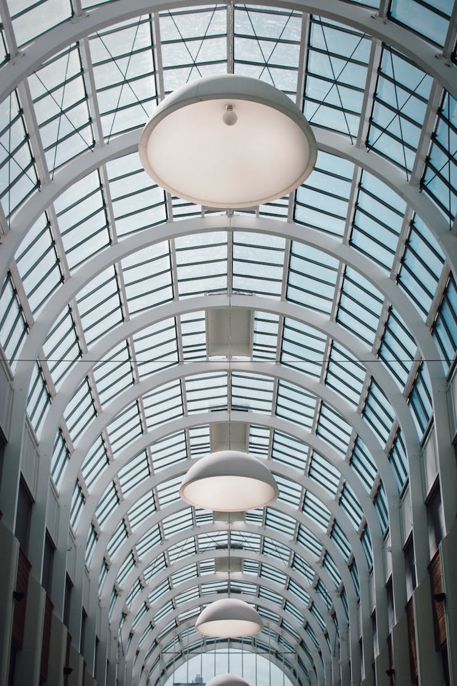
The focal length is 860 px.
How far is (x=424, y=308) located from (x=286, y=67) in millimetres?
10060

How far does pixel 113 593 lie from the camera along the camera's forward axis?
60.9m

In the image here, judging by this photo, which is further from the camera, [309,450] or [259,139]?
[309,450]

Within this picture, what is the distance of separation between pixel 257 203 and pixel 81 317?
21020 millimetres

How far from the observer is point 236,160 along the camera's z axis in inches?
703

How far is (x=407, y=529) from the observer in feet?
124

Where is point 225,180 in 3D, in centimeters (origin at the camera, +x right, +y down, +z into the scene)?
(-7, -342, 1823)

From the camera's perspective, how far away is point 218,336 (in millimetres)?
44969

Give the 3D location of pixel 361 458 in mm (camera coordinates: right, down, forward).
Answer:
(7312, 6354, 47625)

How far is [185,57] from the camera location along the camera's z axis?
30703mm

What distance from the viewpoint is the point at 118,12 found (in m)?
24.6

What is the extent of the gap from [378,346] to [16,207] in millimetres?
17864

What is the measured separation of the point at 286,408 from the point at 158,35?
27.6 metres

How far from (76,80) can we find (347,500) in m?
33.6

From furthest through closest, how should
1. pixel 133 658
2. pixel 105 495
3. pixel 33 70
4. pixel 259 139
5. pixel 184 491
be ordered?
pixel 133 658 → pixel 105 495 → pixel 184 491 → pixel 33 70 → pixel 259 139

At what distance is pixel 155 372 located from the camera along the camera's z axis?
4731cm

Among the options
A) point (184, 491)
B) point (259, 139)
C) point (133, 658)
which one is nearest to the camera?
point (259, 139)

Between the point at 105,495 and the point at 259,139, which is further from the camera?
the point at 105,495

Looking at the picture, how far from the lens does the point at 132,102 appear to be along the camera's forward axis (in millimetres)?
31359

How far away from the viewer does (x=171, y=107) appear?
53.6 ft

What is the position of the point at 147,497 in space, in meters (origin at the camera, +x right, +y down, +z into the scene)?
(-5.61, 10.76, 60.00)

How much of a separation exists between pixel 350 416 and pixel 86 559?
1879cm

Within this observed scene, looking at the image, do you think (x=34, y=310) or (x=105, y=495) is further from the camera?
(x=105, y=495)
